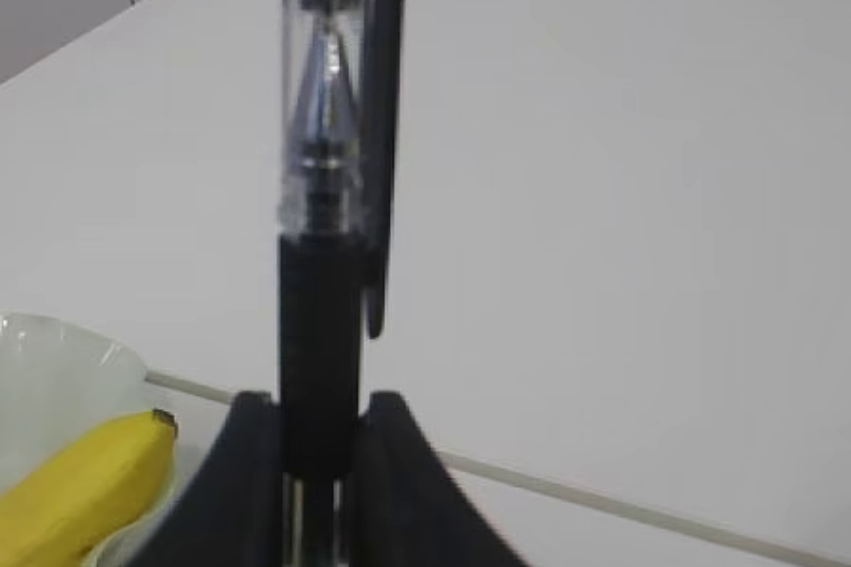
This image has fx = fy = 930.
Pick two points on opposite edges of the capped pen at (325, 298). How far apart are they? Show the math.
Physical size ≈ 1.3 cm
Opposite edges: (277, 298), (383, 300)
Size in the image = √((383 − 277)² + (300 − 298)²) = 106 px
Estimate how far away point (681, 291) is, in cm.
47.1
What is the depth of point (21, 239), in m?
0.597
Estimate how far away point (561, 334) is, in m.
0.456
